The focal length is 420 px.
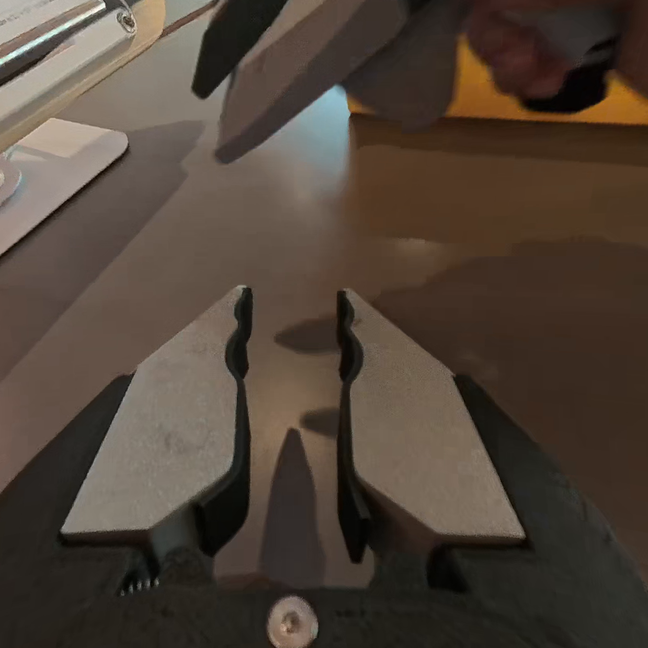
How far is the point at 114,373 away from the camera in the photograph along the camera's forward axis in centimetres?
21.0

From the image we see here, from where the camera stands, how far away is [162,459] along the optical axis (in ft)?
0.239

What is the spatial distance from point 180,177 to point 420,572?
31.6 centimetres

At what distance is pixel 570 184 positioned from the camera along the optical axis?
0.889 feet

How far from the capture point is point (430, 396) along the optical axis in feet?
0.296

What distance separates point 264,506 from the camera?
168 mm

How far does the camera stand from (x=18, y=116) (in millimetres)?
211

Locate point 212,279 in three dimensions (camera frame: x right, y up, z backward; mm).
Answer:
(-67, 26, -246)

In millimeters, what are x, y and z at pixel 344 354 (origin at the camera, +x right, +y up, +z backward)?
(5, -8, -111)

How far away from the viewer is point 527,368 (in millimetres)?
197

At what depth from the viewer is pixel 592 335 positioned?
205 mm

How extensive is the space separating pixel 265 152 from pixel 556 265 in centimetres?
21.5

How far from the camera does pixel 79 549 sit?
5.9 cm

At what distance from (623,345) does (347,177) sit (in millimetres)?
188

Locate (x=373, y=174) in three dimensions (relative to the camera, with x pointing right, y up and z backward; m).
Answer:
(0.032, 0.103, -0.294)
